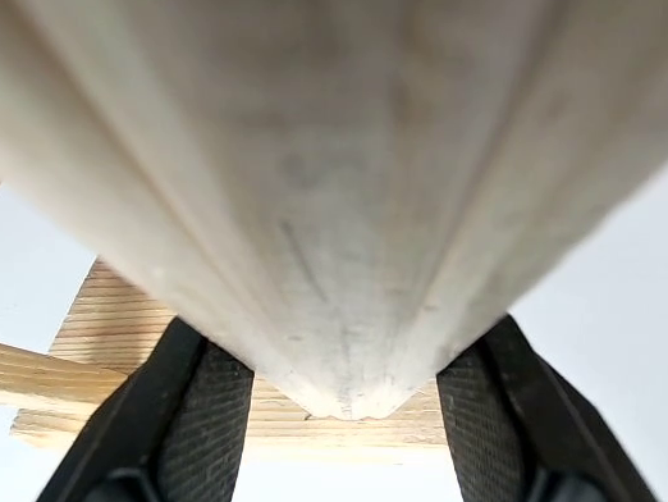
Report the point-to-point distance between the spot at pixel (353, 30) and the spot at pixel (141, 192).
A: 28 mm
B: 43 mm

A

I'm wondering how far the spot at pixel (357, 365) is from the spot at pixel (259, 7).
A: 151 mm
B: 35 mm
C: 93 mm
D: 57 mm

D

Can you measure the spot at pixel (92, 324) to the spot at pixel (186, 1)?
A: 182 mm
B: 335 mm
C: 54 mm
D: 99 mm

A

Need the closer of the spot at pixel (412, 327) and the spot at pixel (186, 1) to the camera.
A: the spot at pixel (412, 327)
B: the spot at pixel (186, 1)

B

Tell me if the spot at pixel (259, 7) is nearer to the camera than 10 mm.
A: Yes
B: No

B

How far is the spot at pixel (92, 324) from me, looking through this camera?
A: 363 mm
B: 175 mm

B

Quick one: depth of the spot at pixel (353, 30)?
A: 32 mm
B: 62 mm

A

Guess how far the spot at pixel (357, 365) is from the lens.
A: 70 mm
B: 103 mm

A

